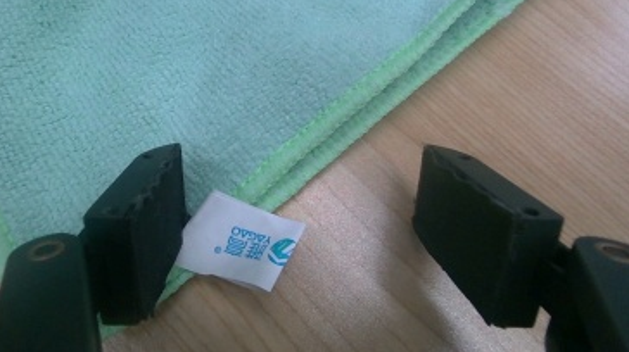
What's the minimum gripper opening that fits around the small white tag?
19 mm.
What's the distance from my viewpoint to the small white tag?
101 mm.
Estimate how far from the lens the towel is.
128 mm.
